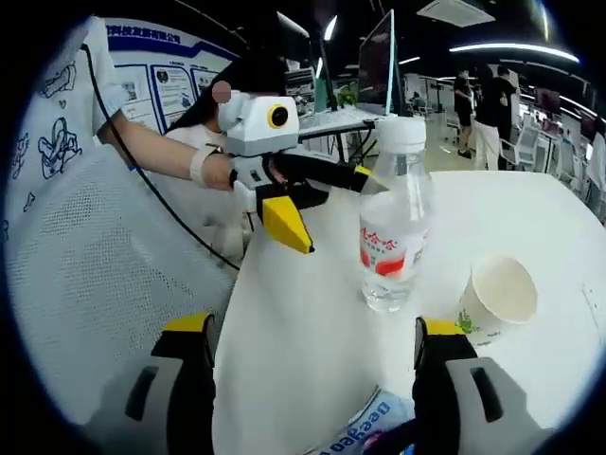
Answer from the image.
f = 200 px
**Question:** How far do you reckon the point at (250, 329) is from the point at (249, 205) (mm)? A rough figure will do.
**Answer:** About 137 millimeters

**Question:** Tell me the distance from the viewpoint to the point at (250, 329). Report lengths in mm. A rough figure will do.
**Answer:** About 198 millimeters

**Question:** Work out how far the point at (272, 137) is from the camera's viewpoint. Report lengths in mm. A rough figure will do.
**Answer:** About 193 millimeters

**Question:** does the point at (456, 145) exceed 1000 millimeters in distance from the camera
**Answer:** Yes

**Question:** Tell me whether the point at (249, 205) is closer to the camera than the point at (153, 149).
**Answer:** Yes

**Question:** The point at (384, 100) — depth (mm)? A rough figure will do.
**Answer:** About 308 millimeters

